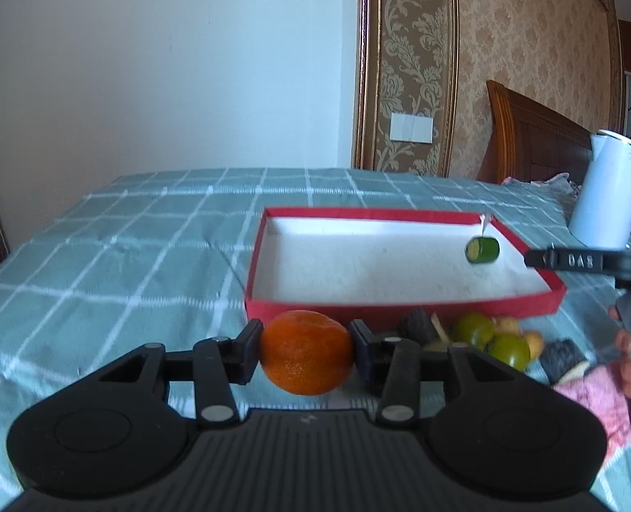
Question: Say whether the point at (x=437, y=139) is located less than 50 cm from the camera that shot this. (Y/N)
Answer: N

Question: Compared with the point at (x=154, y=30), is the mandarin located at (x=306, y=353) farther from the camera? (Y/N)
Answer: N

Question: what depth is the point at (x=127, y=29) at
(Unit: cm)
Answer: approximately 56 cm

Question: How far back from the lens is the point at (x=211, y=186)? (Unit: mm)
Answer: approximately 539 mm

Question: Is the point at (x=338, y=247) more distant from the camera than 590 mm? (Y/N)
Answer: N

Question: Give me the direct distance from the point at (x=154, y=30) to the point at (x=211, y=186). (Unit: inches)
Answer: approximately 22 in

